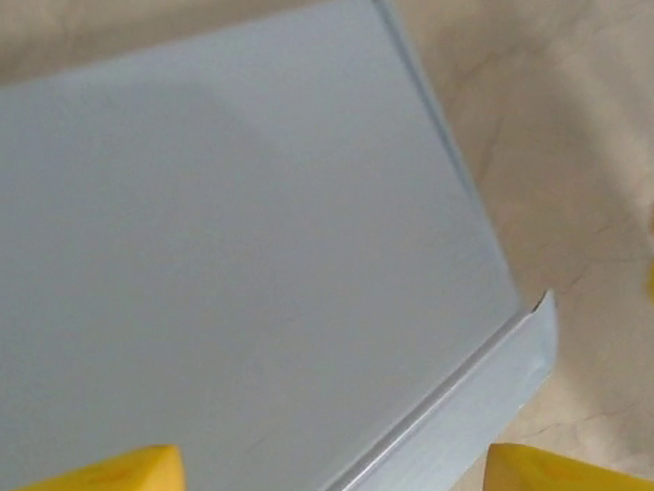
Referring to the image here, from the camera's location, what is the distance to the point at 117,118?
174 millimetres

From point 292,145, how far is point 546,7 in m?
0.204

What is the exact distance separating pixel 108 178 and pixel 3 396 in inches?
2.66

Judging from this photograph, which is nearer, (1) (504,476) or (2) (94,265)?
(1) (504,476)

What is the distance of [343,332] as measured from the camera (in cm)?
20.5

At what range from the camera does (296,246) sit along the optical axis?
202 mm

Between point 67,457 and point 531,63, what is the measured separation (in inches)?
11.16

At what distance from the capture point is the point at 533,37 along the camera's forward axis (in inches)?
12.14

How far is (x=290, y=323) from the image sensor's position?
19.5cm

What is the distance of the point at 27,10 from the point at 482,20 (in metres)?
0.210

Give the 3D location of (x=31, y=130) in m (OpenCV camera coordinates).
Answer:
(-0.084, -0.033, 0.160)

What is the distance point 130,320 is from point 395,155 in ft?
0.416

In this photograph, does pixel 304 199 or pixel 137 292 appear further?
pixel 304 199

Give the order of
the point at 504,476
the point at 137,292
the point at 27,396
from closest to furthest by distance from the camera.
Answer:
the point at 504,476 → the point at 27,396 → the point at 137,292

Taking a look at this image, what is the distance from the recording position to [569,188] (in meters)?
0.303

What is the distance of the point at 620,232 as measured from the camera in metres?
0.325

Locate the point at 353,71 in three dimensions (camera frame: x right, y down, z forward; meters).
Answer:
(0.011, -0.071, 0.230)

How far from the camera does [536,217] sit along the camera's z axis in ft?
0.928

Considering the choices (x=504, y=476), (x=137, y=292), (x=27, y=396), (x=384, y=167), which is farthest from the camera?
(x=384, y=167)

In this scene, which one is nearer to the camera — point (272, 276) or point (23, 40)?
point (23, 40)

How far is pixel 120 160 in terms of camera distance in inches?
6.79

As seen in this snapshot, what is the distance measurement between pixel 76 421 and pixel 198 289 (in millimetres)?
52

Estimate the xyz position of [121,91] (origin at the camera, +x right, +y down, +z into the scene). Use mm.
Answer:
(-65, -48, 176)
